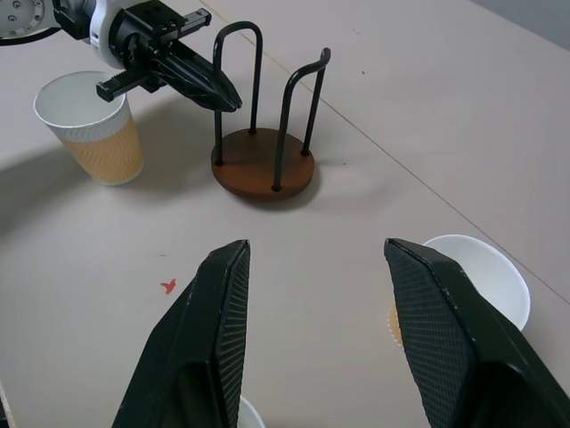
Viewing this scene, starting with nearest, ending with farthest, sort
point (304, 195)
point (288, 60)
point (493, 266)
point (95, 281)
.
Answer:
point (493, 266) → point (95, 281) → point (304, 195) → point (288, 60)

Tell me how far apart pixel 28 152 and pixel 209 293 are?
15.37 inches

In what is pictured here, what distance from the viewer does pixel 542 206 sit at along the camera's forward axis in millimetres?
366

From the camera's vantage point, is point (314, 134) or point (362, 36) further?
point (362, 36)

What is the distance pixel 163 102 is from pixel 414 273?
39.7cm

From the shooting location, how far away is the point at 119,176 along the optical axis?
13.41 inches

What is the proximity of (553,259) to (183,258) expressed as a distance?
1.130 feet

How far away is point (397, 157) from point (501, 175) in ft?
0.382

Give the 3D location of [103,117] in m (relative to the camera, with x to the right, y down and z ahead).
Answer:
(-0.168, -0.093, 0.333)

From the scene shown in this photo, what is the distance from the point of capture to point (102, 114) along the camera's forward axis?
0.332 m

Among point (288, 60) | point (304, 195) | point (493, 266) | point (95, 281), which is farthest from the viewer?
point (288, 60)

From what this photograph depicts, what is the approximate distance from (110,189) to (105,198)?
0.036ft

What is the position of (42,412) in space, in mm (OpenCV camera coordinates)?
(-165, 137, 242)

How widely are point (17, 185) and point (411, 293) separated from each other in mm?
387

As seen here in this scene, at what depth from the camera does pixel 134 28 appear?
0.261m

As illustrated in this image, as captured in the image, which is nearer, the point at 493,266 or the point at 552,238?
the point at 493,266

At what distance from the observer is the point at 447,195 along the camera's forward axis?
0.366 m

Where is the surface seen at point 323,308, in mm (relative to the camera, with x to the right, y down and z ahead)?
(36, 78, 292)

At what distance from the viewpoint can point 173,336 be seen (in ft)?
0.213

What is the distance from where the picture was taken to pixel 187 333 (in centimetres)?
6.4

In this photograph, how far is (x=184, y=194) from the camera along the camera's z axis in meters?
0.345

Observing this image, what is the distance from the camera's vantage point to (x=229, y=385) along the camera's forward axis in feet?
0.227

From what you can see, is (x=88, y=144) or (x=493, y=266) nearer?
(x=493, y=266)
